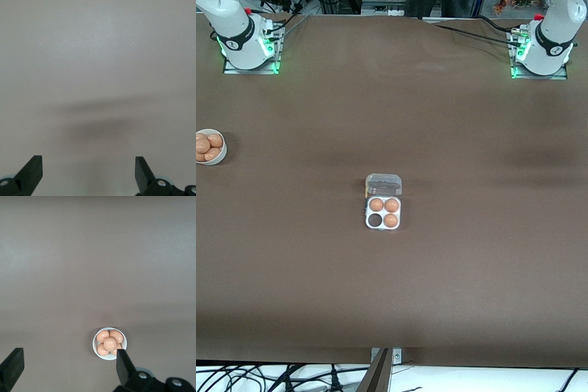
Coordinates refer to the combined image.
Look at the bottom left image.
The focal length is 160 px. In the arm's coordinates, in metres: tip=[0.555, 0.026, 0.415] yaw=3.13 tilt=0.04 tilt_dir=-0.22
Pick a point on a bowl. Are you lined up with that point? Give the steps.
Bowl: at (94, 345)
Going straight down, the gripper lands at: (82, 298)
Error right in the picture ≈ 0.040 m
Error up in the picture ≈ -0.163 m
Picture right, in the arm's axes = (cos(yaw), sin(yaw)) = (cos(3.13), sin(3.13)) = (-1.000, 0.012)
Picture up, in the arm's axes = (-sin(yaw), cos(yaw)) = (-0.012, -1.000)
Move = error right × picture right + error up × picture up = 0.040 × (-1.000, 0.012) + (-0.163) × (-0.012, -1.000) = (-0.038, 0.163) m
New position = tip + move = (0.555, 0.026) + (-0.038, 0.163) = (0.517, 0.189) m
Length of the move = √((-0.038)² + 0.163²) = 0.167 m
Lined up (within 0.02 m)? 0.167 ≥ 0.02, so no
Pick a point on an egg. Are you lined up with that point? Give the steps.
Egg: at (110, 343)
Going straight down, the gripper lands at: (82, 298)
Error right in the picture ≈ 0.089 m
Error up in the picture ≈ -0.139 m
Picture right, in the arm's axes = (cos(yaw), sin(yaw)) = (cos(3.13), sin(3.13)) = (-1.000, 0.012)
Picture up, in the arm's axes = (-sin(yaw), cos(yaw)) = (-0.012, -1.000)
Move = error right × picture right + error up × picture up = 0.089 × (-1.000, 0.012) + (-0.139) × (-0.012, -1.000) = (-0.087, 0.140) m
New position = tip + move = (0.555, 0.026) + (-0.087, 0.140) = (0.468, 0.166) m
Length of the move = √((-0.087)² + 0.140²) = 0.165 m
Lined up (within 0.02 m)? 0.165 ≥ 0.02, so no
